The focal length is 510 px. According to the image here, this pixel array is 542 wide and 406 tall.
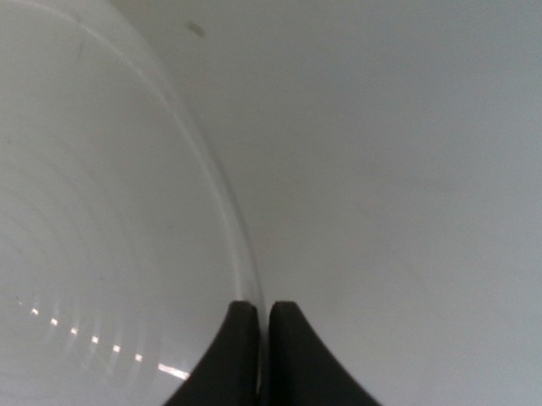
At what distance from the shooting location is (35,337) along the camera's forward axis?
149 millimetres

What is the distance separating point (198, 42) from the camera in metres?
0.201

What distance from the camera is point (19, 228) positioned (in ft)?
0.468

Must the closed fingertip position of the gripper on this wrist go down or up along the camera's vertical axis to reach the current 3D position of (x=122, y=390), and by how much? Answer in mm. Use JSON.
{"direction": "down", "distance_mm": 24}

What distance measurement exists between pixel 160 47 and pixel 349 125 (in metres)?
0.081

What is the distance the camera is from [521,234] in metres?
0.187

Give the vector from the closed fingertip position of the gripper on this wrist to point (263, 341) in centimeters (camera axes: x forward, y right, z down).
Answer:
(1.9, 0.0, 0.6)

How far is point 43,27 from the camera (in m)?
0.134

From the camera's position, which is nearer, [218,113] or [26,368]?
[26,368]

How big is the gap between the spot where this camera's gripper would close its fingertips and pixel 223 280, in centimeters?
3.4

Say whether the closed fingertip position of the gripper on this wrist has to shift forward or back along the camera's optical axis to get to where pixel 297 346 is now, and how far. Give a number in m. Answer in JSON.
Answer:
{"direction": "back", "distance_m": 0.025}

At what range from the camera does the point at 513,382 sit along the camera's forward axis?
0.622ft

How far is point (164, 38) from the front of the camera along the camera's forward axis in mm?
203

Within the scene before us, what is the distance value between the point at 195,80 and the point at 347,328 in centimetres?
11.4

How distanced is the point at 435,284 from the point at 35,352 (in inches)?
5.43

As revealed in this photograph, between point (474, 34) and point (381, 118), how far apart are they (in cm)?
4.2

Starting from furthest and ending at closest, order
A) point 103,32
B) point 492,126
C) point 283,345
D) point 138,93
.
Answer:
point 103,32 > point 492,126 > point 138,93 > point 283,345

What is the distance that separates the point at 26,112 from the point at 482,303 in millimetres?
164

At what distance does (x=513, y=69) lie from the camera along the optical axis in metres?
0.183

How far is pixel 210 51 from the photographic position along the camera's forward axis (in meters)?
0.200

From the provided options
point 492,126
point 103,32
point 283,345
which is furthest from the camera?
point 103,32

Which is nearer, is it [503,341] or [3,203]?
[3,203]

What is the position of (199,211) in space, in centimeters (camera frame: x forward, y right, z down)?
(14.8, -2.1, 0.2)

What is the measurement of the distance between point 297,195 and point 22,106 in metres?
0.103

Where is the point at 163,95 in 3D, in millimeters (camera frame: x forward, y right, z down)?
(205, -44, -44)

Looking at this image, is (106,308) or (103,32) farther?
(103,32)

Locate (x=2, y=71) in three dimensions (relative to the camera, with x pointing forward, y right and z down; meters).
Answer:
(0.136, -0.073, -0.036)
